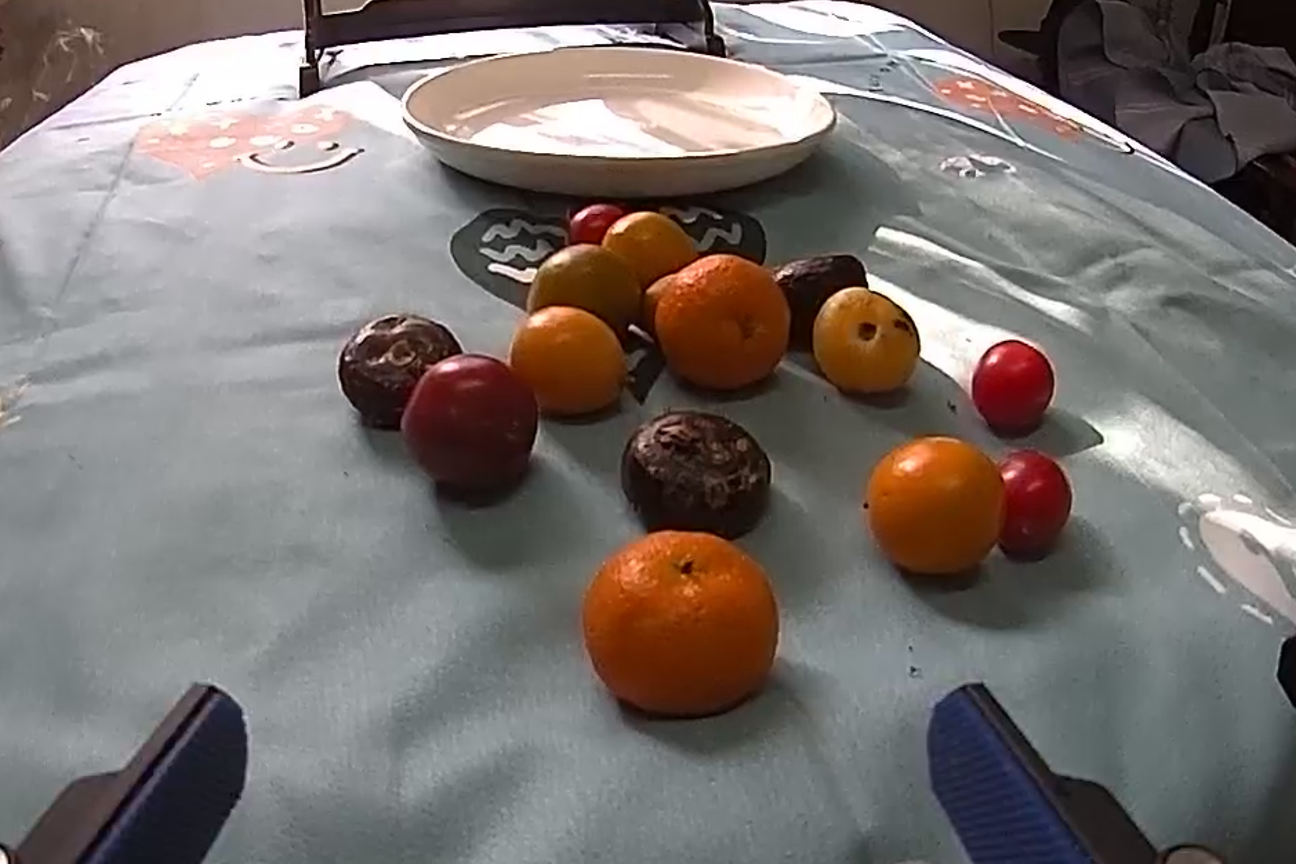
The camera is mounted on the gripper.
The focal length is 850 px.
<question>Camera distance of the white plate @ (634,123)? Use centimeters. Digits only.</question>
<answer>51.2</answer>
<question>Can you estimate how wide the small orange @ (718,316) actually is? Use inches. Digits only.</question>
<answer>1.8</answer>
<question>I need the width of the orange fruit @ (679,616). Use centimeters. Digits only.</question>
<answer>4.3</answer>
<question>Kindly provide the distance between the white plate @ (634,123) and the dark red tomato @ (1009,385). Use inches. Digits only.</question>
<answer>12.9</answer>
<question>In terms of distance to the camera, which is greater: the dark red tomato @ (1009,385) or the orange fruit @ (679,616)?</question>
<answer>dark red tomato</answer>
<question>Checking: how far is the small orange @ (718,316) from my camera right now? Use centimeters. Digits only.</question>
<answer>27.3</answer>
